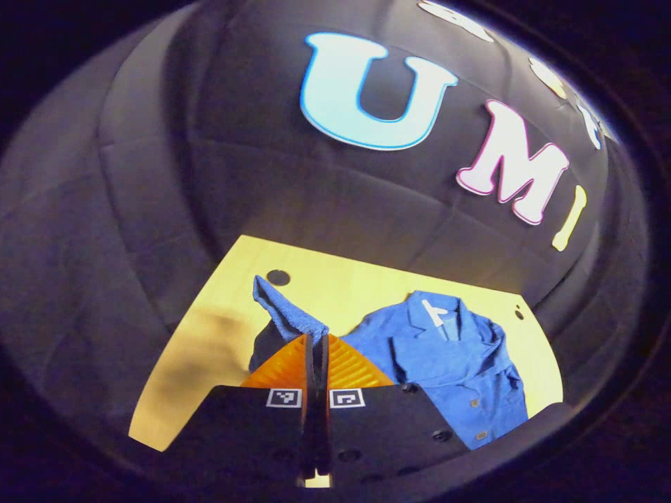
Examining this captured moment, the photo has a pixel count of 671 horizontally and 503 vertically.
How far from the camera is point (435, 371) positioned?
328 millimetres

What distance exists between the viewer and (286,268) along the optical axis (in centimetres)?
52.8

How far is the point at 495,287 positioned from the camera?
702 millimetres

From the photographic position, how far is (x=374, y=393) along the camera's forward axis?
0.225 ft

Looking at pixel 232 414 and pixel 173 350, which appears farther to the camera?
pixel 173 350

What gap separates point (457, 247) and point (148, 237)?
3.024 ft

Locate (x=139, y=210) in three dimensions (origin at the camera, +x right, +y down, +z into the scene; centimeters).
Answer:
(-54.4, -13.8, 43.7)

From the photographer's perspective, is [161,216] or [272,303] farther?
[161,216]

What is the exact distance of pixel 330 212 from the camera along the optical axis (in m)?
0.54

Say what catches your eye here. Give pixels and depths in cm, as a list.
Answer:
- sleeve (287, 318): 14.9 cm

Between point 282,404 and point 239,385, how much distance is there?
0.28 meters

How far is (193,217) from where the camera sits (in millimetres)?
562

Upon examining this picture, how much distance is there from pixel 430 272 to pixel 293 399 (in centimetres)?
67.3

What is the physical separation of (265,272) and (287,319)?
0.37m

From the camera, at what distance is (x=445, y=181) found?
1.506 feet

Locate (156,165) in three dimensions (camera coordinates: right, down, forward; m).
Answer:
(-0.467, -0.270, 0.408)

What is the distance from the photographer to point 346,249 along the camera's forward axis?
619 millimetres

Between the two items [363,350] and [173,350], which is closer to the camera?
[173,350]
